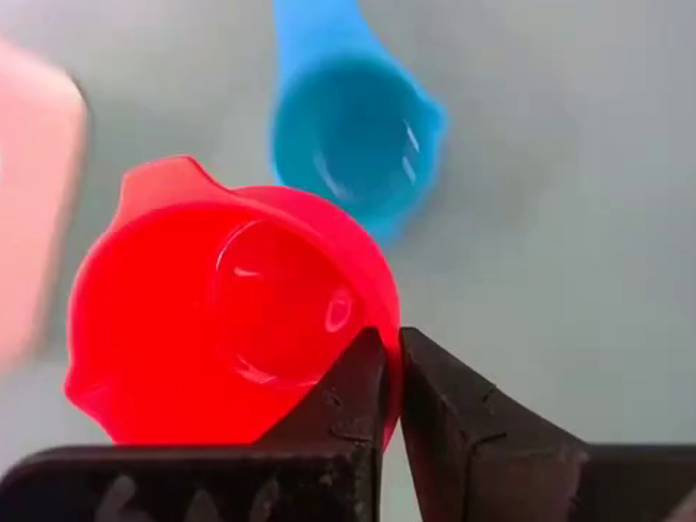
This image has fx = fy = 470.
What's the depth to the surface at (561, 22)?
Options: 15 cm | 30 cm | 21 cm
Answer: 21 cm
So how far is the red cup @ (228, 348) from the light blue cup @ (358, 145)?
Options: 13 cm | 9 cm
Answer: 13 cm
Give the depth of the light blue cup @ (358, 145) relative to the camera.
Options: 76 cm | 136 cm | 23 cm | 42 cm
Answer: 23 cm
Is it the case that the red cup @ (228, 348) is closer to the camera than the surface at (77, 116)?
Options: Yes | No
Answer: Yes
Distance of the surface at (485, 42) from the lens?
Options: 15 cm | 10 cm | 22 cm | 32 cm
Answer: 22 cm
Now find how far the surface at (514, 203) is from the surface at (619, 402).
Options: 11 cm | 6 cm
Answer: 11 cm
